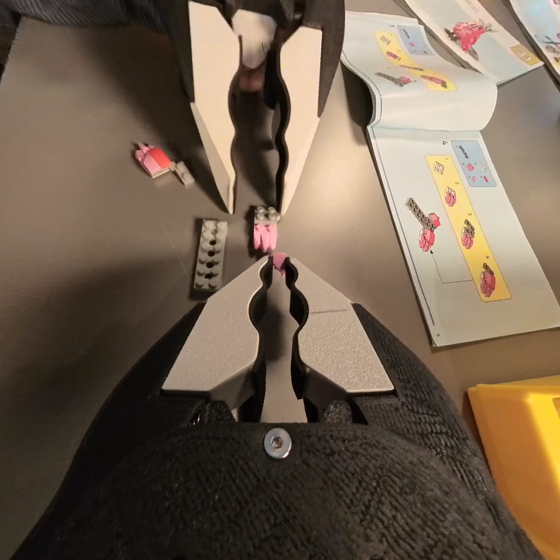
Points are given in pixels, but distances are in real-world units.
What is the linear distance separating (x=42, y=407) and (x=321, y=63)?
24.1 cm

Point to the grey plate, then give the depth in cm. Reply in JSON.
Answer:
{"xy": [210, 253], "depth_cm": 15.6}

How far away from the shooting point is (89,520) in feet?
0.133

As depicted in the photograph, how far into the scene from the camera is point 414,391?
64mm

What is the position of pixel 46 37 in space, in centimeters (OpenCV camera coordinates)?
(-19.1, -19.9, 19.3)

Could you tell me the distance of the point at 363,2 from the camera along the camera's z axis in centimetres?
28.5

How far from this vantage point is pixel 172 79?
0.659 feet

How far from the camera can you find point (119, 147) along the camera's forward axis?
17.3cm

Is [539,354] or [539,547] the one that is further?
[539,354]

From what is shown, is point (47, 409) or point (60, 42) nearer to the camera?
point (47, 409)

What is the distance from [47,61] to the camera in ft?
0.609

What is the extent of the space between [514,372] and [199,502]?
22.3 cm

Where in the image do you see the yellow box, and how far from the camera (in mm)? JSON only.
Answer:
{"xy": [521, 454], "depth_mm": 112}

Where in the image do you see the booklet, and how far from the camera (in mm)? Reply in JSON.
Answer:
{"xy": [439, 212], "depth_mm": 203}

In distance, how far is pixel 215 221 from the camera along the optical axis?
0.161 m

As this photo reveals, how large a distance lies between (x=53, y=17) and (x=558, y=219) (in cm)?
48.1

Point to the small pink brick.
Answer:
(279,263)

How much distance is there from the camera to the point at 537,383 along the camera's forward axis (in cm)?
14.1

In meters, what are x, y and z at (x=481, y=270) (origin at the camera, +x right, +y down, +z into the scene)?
(0.164, -0.008, 0.191)

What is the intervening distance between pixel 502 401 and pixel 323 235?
0.137 m

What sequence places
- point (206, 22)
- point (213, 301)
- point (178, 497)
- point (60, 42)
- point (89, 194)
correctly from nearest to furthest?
point (178, 497), point (213, 301), point (206, 22), point (89, 194), point (60, 42)
